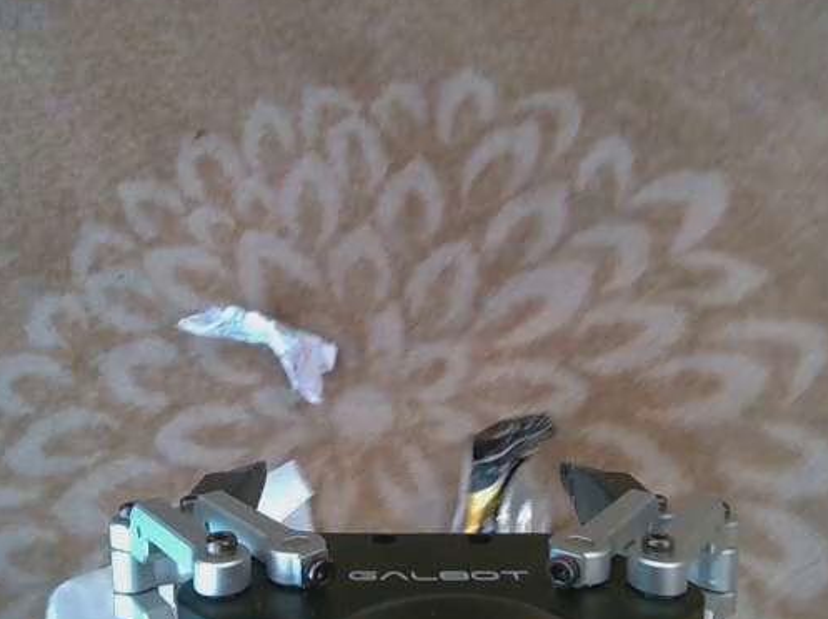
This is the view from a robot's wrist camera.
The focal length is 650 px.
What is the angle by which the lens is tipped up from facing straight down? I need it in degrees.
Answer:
23 degrees
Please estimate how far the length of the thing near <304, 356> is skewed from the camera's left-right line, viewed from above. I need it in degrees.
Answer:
29 degrees
